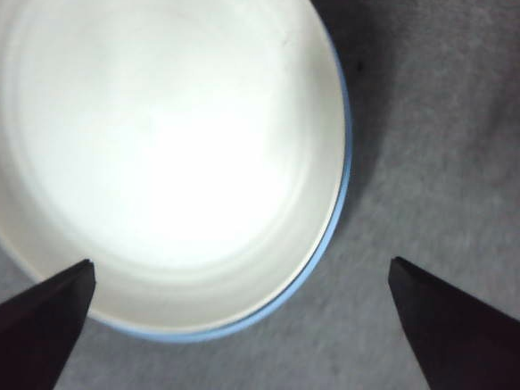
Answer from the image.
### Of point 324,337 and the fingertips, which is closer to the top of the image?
the fingertips

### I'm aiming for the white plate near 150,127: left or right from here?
left

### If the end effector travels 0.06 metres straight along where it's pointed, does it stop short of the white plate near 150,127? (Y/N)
Y

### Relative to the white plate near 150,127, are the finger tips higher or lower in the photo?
lower

